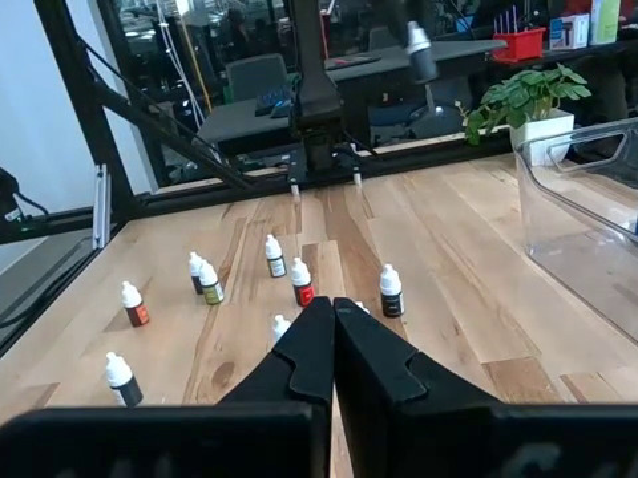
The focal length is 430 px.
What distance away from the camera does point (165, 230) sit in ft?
2.274

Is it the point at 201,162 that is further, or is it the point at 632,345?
the point at 201,162

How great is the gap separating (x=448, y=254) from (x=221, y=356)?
0.853ft

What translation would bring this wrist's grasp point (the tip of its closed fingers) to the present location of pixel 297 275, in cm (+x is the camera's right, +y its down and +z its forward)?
(-2.6, 1.6, 30.4)

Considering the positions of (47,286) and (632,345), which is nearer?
(632,345)

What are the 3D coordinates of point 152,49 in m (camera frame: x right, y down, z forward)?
(-1.280, -1.453, 3.248)

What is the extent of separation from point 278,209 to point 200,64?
9.960 feet

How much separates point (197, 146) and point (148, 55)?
9.987 feet

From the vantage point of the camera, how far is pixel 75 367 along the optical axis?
393 millimetres

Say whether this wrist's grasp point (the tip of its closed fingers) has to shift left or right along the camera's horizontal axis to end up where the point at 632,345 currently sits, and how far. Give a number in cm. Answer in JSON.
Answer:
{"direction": "right", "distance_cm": 21.5}

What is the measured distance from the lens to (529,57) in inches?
81.27

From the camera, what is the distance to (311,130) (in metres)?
0.716

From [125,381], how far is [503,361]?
283mm

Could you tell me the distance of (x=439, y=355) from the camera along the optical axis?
0.336 m

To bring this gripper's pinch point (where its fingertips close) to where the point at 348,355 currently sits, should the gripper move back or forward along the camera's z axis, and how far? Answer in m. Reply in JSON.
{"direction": "back", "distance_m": 0.028}

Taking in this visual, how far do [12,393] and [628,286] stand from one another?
1.787ft

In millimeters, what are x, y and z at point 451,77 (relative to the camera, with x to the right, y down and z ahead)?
(325, -399, 1089)

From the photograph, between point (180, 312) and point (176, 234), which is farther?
point (176, 234)

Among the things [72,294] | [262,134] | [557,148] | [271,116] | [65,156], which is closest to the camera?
[557,148]

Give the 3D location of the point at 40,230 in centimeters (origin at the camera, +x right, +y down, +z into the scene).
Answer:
(-51.6, -1.6, 77.1)

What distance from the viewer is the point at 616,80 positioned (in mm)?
2443

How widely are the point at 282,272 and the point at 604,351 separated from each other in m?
0.301

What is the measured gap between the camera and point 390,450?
62 mm

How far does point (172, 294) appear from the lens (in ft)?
1.621

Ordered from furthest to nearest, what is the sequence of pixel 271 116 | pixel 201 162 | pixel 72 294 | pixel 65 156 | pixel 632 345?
pixel 65 156, pixel 271 116, pixel 201 162, pixel 72 294, pixel 632 345

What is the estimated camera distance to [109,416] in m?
0.034

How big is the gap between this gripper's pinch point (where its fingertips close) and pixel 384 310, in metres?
0.288
